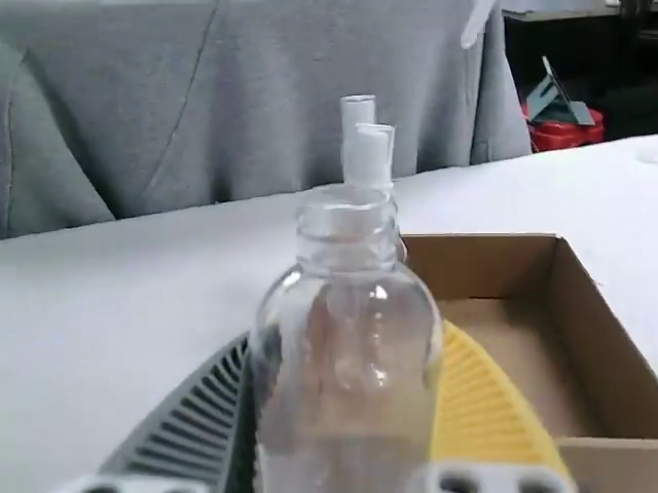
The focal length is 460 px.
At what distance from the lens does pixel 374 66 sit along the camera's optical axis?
43.4 cm

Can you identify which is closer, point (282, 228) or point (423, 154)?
point (282, 228)

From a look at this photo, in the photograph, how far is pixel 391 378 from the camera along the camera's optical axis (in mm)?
94

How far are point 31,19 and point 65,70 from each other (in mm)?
42

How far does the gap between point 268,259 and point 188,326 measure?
3.66 inches

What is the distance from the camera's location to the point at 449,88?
483 mm

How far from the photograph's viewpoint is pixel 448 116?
1.640ft

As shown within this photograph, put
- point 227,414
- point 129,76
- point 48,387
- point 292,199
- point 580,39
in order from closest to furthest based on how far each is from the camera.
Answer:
point 227,414
point 48,387
point 129,76
point 292,199
point 580,39

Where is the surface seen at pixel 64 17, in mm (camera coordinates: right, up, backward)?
(-205, 178, -358)

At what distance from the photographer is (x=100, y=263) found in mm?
387

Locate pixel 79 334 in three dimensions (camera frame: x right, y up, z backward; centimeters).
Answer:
(-16.9, -5.9, -31.6)

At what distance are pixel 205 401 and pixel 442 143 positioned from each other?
1.548ft

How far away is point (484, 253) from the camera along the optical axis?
1.013 feet

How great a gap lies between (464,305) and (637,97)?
1.529 meters

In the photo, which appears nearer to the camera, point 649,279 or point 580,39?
point 649,279

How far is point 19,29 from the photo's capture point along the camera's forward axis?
357 millimetres

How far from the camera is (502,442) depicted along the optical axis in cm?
8.2

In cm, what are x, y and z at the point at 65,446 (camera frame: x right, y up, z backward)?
(-13.8, -10.4, -24.3)

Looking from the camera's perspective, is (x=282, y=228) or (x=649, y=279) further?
(x=282, y=228)

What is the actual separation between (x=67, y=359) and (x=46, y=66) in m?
0.238

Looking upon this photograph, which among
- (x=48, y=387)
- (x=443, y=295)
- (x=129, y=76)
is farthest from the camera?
(x=129, y=76)

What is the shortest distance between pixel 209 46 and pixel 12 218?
0.775 feet

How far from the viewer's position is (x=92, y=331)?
31.9 cm
